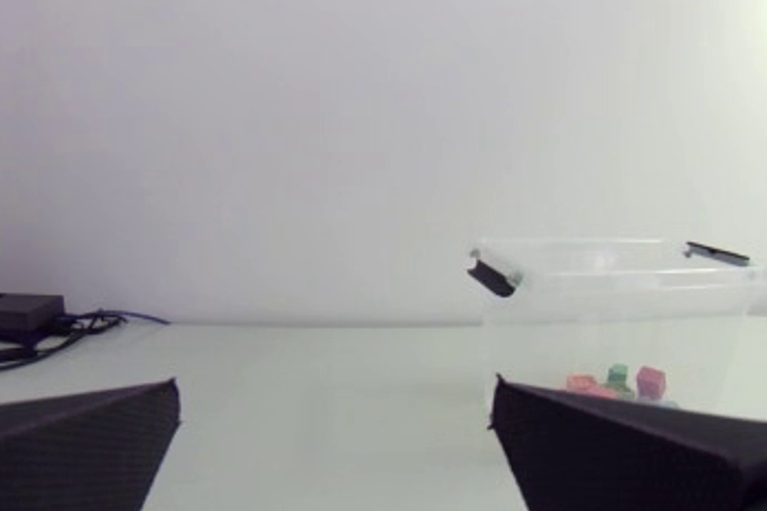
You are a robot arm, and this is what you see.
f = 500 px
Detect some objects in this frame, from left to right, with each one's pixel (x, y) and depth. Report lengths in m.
1. clear plastic bin: [640, 320], 0.368 m
2. red block: [651, 382], 0.378 m

